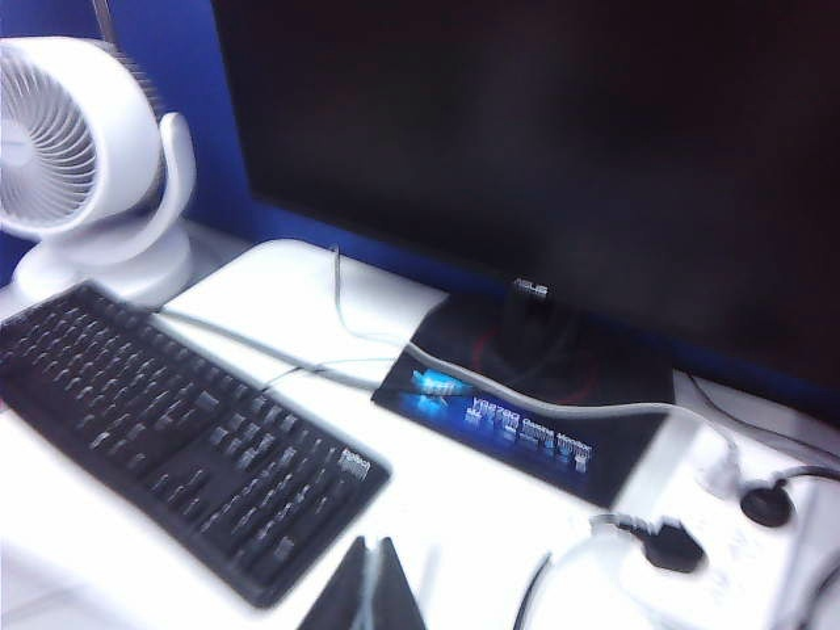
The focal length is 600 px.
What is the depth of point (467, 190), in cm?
47.4
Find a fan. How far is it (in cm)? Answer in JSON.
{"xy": [97, 176], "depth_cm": 61.2}
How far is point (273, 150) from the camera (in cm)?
55.2
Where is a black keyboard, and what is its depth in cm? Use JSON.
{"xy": [252, 484], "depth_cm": 47.9}
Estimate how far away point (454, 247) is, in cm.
51.1
